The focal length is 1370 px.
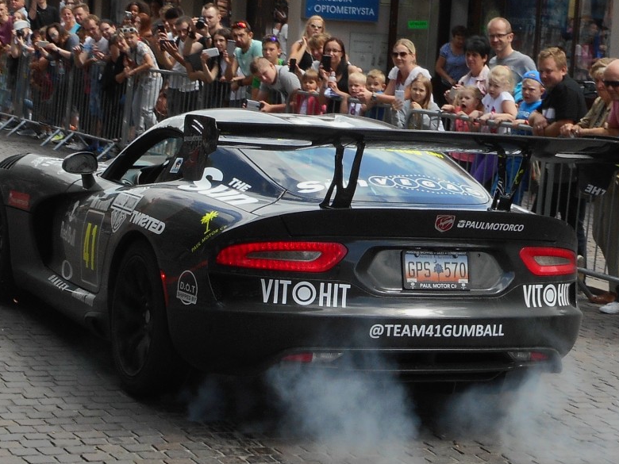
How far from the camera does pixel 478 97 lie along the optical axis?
1144 centimetres

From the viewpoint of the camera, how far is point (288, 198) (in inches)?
240

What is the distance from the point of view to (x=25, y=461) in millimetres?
5363

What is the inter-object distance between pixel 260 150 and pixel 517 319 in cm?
151

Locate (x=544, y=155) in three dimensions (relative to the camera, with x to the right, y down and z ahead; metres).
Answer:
(1.06, -0.34, 6.20)

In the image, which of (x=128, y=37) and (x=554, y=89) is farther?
(x=128, y=37)

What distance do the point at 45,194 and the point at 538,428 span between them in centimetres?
308

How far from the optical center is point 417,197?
20.7ft

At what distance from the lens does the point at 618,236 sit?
9731 millimetres

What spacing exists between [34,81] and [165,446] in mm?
14281

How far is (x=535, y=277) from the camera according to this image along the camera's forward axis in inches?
237

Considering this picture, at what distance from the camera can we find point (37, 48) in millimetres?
19179

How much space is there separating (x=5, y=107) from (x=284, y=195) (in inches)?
599

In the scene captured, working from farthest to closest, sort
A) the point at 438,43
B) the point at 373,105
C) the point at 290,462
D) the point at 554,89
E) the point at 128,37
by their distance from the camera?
the point at 438,43, the point at 128,37, the point at 373,105, the point at 554,89, the point at 290,462

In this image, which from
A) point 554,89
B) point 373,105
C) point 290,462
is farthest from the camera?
point 373,105

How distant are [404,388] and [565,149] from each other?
133cm

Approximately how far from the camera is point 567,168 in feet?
33.6

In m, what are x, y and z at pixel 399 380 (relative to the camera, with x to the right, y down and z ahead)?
(0.38, 0.62, 5.78)

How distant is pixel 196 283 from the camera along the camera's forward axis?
5762mm

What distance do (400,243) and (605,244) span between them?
4.44 m

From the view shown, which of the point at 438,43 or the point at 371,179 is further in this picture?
the point at 438,43

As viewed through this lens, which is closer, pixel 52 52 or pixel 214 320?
pixel 214 320

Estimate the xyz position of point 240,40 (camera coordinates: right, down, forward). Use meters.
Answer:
(-0.78, -2.14, 15.35)
